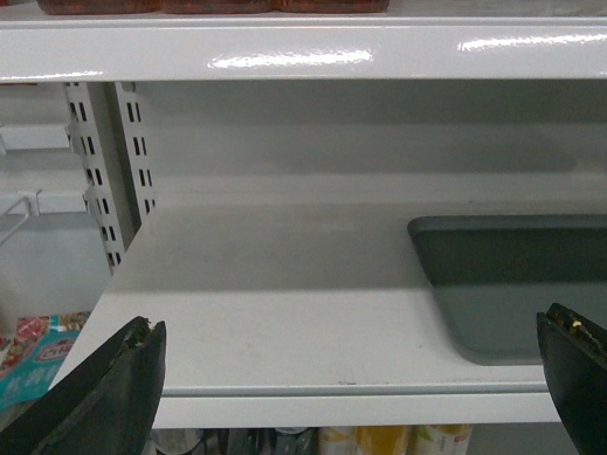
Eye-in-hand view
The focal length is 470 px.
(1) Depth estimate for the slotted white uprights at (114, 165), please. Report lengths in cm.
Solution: In this image, the depth of the slotted white uprights at (114, 165) is roughly 67.4 cm.
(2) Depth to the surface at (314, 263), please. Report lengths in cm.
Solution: Measured from the camera, the surface at (314, 263) is 56.8 cm away.
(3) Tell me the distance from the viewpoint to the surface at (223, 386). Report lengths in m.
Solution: From the viewpoint of this photo, the surface at (223, 386) is 0.411 m away.
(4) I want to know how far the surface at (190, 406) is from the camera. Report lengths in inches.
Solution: The camera is separated from the surface at (190, 406) by 15.9 in.
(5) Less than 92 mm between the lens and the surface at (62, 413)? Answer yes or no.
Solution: Yes.
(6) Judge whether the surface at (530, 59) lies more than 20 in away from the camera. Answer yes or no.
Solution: No.
